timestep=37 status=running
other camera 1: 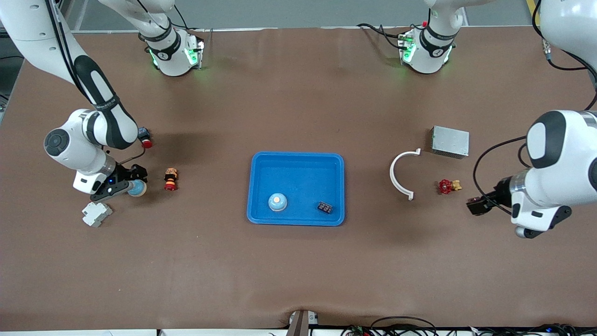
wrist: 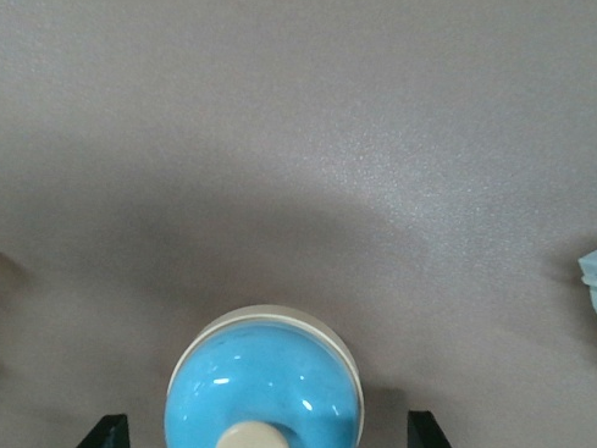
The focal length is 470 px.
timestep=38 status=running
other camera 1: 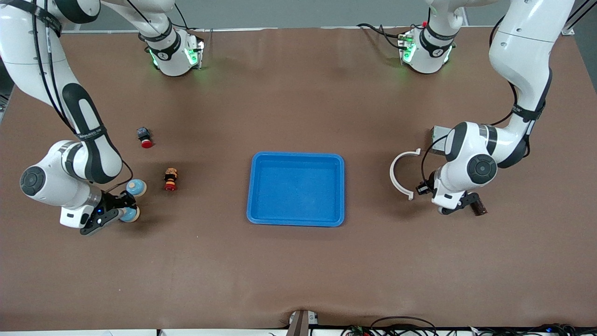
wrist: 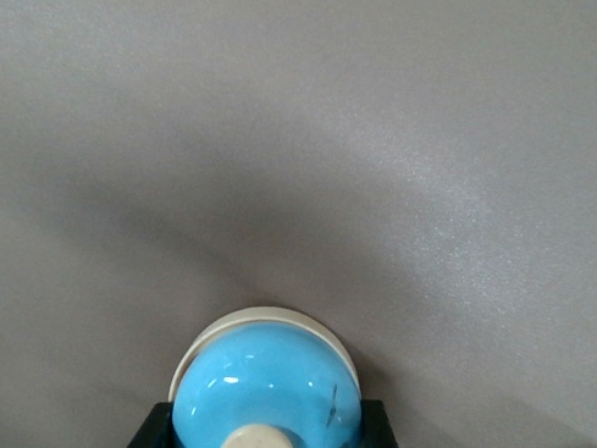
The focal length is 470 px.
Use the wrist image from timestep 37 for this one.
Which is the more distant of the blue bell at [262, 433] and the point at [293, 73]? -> the point at [293, 73]
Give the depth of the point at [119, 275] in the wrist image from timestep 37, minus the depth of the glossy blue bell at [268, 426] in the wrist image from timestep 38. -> 4.0 centimetres
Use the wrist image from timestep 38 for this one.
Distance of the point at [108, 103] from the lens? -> 16.6 centimetres
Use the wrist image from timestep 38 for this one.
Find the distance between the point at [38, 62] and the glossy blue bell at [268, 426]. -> 14.5 centimetres
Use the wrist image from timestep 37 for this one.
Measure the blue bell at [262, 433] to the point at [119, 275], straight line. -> 7.4 centimetres
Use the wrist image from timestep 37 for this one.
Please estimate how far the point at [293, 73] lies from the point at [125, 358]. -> 11.0 centimetres
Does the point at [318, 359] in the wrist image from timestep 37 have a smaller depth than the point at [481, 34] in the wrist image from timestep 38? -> yes
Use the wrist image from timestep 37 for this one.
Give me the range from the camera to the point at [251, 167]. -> 15.5 centimetres
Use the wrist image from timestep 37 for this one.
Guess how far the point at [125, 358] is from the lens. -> 15.8 centimetres
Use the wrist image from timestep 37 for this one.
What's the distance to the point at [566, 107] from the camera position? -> 15.1 centimetres
